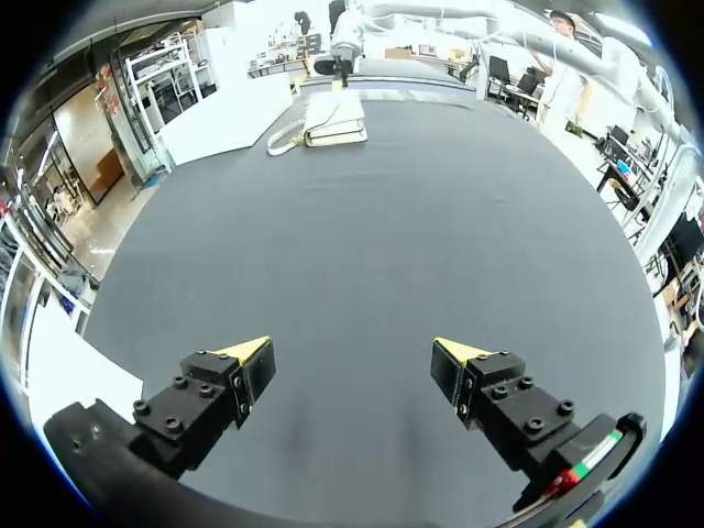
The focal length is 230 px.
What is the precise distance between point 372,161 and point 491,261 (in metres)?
0.291

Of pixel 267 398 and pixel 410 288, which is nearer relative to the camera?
pixel 267 398

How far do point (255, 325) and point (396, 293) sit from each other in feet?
0.546

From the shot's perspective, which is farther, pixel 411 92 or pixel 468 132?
pixel 411 92

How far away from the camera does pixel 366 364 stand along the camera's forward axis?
0.216 meters

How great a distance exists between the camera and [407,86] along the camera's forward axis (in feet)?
3.217

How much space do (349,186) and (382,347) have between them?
10.57 inches

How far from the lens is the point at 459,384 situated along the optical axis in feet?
0.252

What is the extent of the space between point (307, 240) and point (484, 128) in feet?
2.193

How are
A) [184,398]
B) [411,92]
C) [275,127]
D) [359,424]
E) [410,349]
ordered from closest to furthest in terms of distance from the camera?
[184,398]
[359,424]
[410,349]
[275,127]
[411,92]

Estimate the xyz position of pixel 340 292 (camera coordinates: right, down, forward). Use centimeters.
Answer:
(-1.3, 3.4, 26.6)

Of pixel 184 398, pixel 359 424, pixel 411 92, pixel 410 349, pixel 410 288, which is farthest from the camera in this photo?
pixel 411 92

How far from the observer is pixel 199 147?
0.503 metres

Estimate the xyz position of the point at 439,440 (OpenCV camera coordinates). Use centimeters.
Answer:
(8.4, 17.0, 16.2)

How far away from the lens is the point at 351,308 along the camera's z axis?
25.4 cm

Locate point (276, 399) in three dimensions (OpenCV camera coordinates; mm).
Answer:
(-75, 138, 196)

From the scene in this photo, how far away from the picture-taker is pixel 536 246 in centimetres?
28.4

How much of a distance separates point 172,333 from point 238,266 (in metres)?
0.140

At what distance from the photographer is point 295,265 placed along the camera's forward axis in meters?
0.292

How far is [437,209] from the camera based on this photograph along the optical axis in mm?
338

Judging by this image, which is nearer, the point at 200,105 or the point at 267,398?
the point at 267,398

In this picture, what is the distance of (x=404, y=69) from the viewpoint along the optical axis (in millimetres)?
1226

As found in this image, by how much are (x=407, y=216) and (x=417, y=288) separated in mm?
121
